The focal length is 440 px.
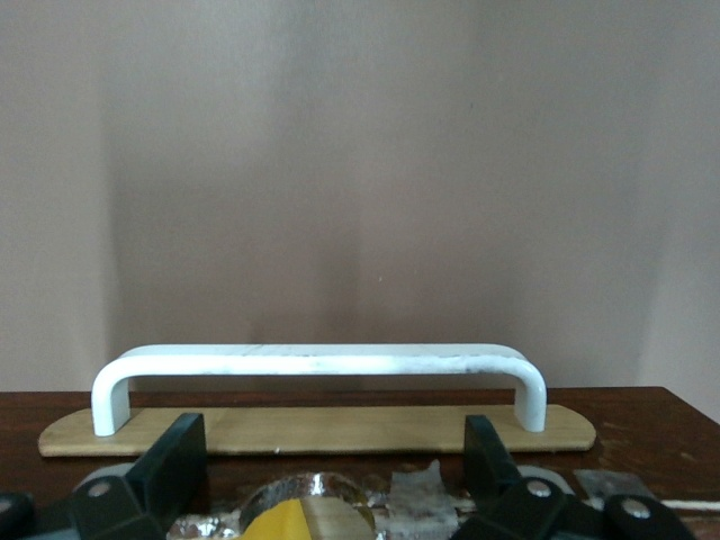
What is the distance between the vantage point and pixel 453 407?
194mm

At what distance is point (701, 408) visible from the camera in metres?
0.34

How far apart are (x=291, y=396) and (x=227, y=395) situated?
0.098 feet

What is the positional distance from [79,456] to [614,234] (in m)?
0.33

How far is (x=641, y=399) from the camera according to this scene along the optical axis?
0.21 metres

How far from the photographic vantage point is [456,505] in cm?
13.9

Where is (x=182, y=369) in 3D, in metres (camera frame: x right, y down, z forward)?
(-0.071, 0.037, 0.170)

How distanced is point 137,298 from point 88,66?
0.15 metres

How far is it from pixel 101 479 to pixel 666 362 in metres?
0.37

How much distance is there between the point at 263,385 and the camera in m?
0.31

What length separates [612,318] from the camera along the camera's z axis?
32.0cm

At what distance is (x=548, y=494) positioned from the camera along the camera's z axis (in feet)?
0.34

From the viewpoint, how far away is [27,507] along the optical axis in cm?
9.7

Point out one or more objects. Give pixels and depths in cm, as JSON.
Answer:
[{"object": "handle", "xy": [314, 358], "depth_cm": 17.0}]

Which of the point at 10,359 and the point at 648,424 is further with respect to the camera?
the point at 10,359

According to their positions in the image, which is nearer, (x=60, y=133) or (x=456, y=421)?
(x=456, y=421)

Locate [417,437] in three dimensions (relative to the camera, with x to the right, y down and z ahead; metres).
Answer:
(0.021, 0.064, 0.171)

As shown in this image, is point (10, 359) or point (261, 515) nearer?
point (261, 515)
